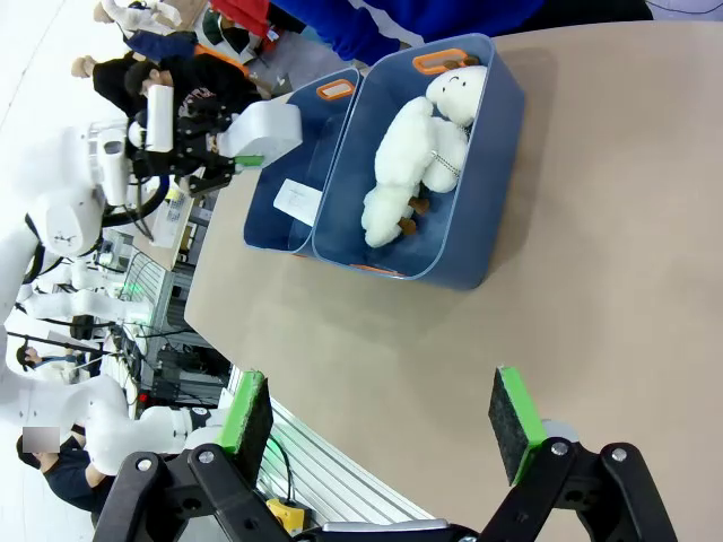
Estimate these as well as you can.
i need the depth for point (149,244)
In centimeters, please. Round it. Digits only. 194
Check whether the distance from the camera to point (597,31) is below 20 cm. Nope
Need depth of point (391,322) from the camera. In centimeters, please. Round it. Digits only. 50
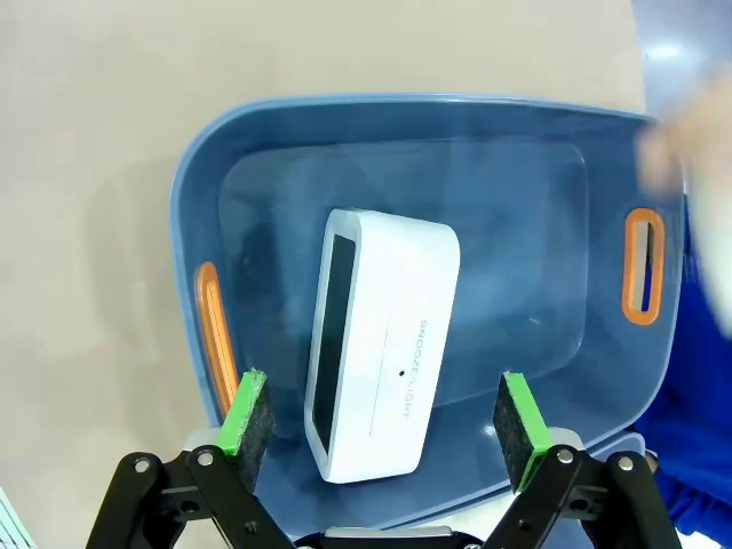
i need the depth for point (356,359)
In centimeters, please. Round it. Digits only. 17
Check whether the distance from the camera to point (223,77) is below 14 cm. Nope
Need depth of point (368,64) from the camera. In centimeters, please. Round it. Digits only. 23
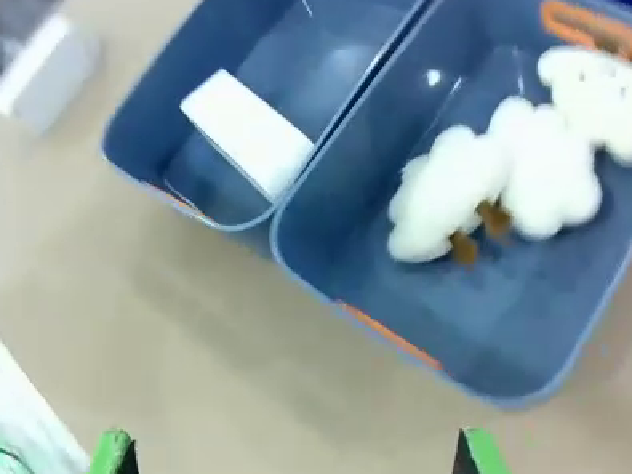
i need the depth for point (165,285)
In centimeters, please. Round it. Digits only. 50
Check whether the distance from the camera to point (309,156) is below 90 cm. Yep
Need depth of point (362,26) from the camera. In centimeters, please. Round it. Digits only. 52
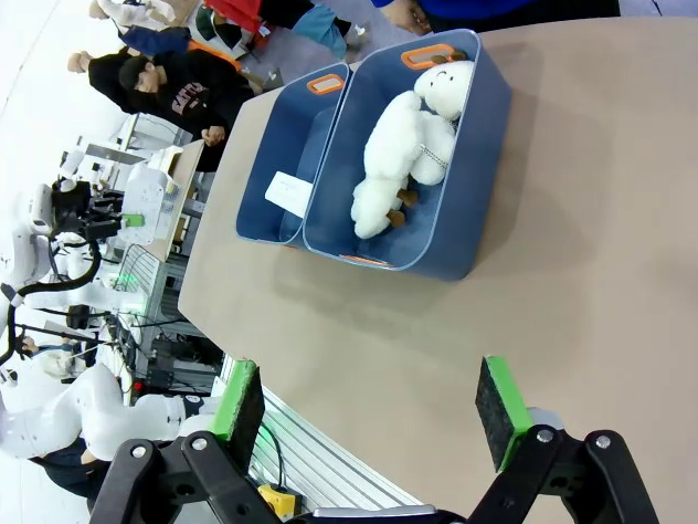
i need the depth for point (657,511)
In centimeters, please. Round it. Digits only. 21
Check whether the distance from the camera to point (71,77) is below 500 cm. Yep
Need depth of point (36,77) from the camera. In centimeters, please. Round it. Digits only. 282
